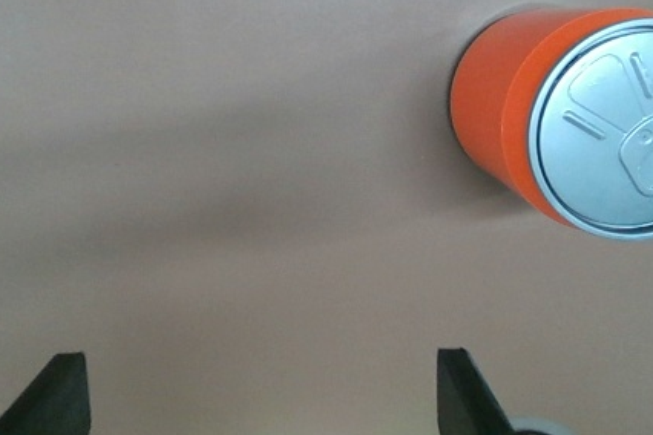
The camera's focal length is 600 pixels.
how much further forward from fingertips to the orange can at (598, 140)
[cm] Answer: 27.0
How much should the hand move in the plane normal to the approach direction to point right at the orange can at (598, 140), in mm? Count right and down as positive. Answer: (229, -31)
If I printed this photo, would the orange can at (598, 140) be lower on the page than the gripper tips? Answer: no
